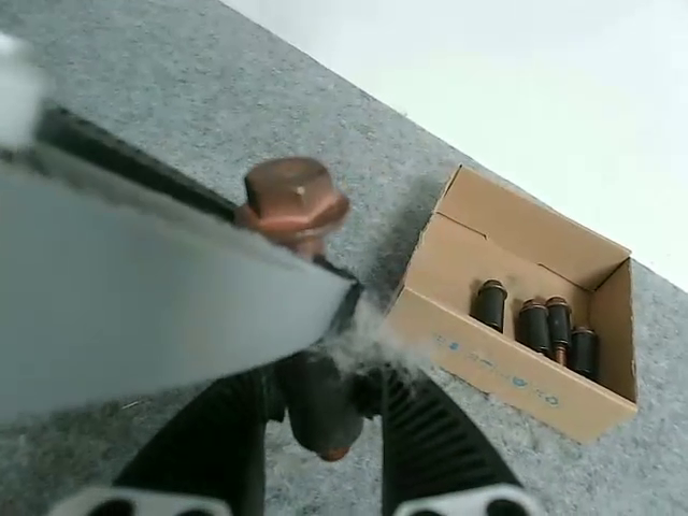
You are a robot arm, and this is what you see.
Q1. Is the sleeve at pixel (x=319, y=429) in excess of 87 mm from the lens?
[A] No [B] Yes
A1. [B]

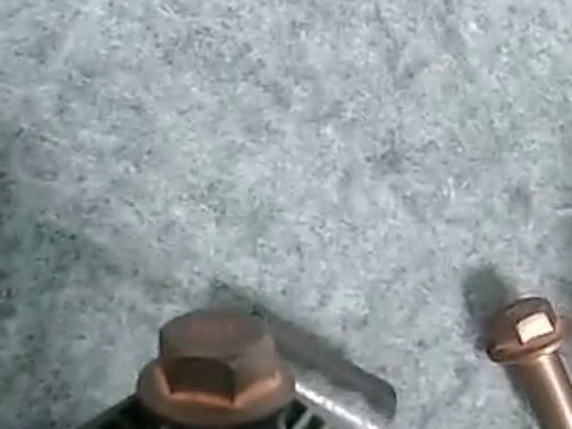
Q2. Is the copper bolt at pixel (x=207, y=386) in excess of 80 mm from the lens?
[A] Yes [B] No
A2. [A]

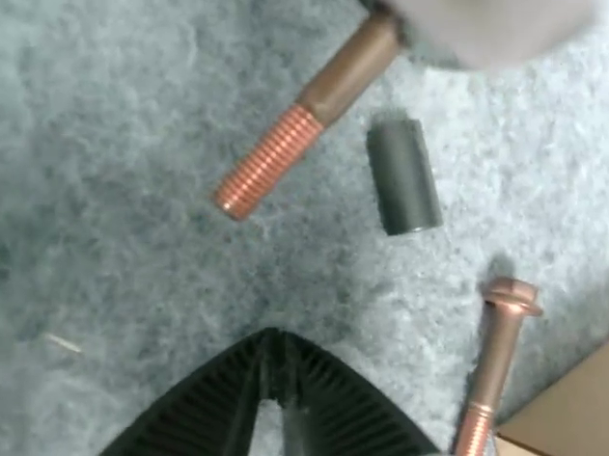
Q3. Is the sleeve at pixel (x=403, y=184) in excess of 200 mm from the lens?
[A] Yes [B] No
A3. [B]

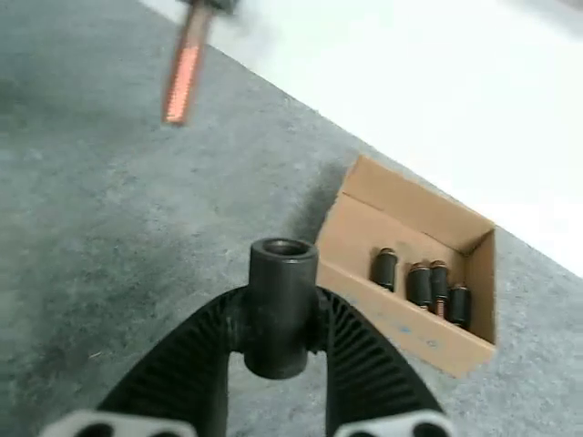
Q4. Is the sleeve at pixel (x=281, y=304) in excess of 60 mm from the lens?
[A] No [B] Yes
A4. [B]

